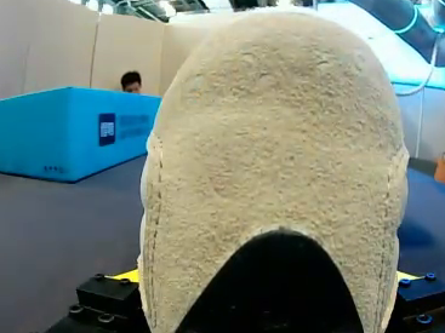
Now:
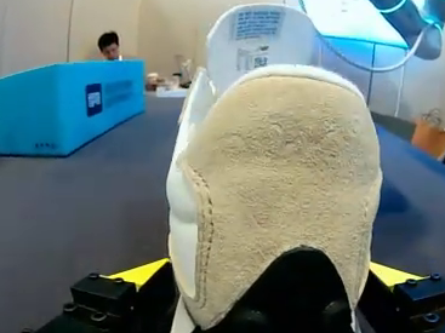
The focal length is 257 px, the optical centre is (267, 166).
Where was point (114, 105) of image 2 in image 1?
[128, 139]
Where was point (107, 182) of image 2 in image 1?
[110, 208]
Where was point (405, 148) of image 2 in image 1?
[428, 180]
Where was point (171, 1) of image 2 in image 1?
[192, 45]
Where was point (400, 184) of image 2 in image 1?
[425, 217]
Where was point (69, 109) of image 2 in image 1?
[80, 135]
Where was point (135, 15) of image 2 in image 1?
[157, 57]
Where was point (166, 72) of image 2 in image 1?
hidden
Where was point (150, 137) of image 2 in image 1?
hidden
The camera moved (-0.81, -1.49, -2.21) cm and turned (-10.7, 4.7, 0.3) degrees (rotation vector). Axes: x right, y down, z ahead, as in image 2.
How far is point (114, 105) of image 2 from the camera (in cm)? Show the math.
Match in image 1: (128, 139)
Lens distortion: too large to triangulate
Depth ≈ 45.0 cm
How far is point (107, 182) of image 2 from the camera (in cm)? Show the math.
Match in image 1: (110, 208)
Lens distortion: too large to triangulate
Depth ≈ 24.7 cm
